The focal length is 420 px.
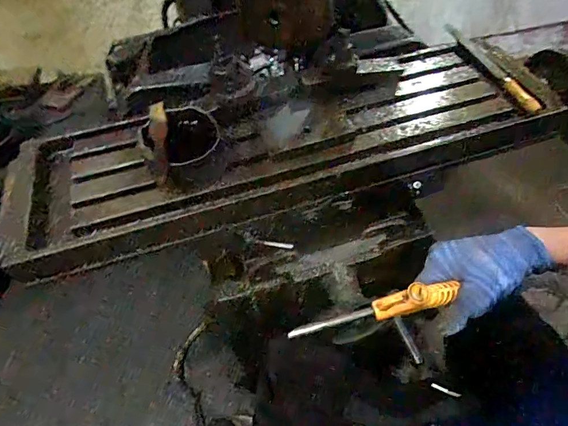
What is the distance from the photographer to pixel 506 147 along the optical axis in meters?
0.619

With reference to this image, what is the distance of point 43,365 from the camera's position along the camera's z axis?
128.4cm

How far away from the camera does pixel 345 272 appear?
2.172ft

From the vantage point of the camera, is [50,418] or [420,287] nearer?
[420,287]

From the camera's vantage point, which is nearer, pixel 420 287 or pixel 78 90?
pixel 420 287

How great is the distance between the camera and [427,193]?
66.5cm

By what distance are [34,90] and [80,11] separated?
320 mm

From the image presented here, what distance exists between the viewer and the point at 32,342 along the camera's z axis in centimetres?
130.4

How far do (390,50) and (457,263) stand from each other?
19.78 inches

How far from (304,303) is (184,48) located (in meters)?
0.541

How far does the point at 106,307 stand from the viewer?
1214mm

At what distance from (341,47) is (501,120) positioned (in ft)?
0.876

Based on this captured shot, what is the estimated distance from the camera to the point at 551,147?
2.055 ft

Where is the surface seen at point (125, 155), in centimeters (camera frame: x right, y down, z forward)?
(-22.8, -8.4, 62.6)

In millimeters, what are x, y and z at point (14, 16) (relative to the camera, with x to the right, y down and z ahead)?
(-911, -669, 1497)

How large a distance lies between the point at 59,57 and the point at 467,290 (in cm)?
167.4

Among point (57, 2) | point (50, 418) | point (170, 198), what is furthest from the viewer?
point (57, 2)

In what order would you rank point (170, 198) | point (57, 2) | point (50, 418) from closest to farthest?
point (170, 198) < point (50, 418) < point (57, 2)

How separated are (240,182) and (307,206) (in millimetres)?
103

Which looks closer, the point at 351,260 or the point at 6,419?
the point at 351,260

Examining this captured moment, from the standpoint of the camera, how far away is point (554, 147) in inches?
24.71

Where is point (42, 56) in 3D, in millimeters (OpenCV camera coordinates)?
(-851, -556, 1554)

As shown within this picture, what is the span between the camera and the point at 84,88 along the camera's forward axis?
1.560 metres
